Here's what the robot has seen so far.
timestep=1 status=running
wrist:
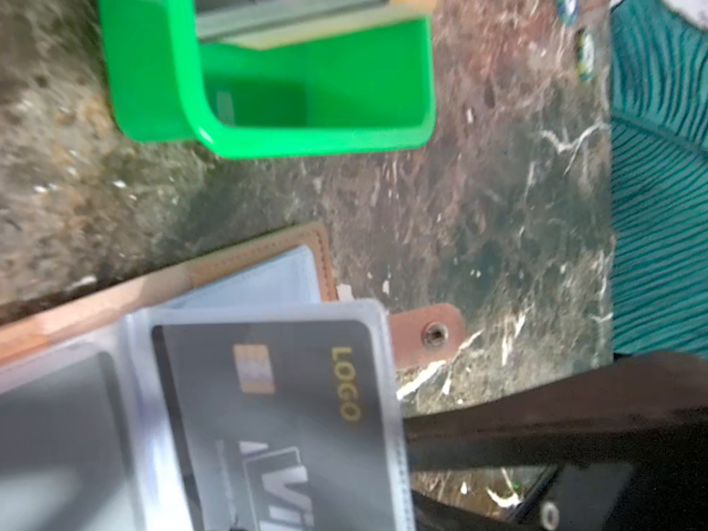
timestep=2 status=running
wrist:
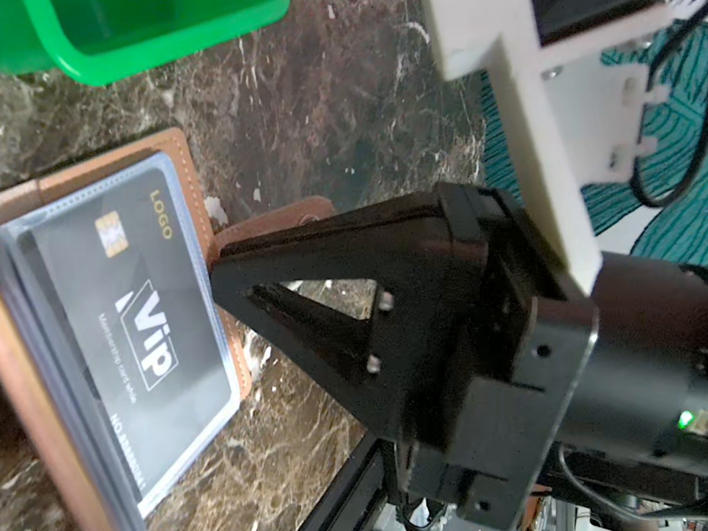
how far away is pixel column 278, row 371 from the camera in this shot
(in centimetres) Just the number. 22
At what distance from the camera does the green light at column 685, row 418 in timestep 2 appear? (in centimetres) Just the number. 15
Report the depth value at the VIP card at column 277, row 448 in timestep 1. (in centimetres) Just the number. 10
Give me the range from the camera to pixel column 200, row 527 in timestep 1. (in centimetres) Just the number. 12
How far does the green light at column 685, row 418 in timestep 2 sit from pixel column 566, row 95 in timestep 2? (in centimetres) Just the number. 8
